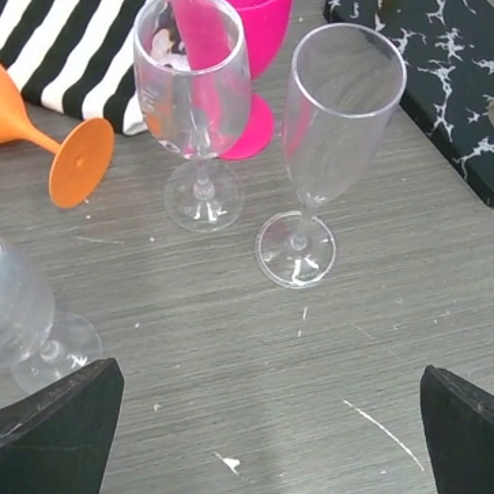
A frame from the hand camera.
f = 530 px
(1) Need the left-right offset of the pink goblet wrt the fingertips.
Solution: 0.7 centimetres to the left.
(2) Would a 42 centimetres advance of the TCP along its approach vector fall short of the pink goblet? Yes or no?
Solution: No.
